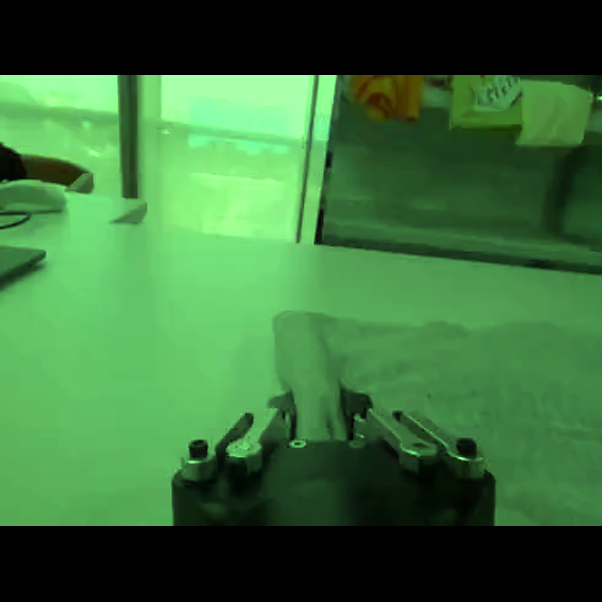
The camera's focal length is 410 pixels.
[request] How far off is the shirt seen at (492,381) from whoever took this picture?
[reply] 273 mm
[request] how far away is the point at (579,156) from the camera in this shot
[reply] 1416 mm
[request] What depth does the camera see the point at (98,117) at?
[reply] 1558 mm
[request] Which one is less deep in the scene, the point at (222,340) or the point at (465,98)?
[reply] The point at (222,340)
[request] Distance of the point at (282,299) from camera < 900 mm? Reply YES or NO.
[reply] YES
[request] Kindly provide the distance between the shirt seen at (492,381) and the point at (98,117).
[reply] 1755 mm
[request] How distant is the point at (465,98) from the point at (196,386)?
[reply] 1089 mm
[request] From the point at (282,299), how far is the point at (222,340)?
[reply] 102 mm
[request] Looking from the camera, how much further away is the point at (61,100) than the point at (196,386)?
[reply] 1296 mm
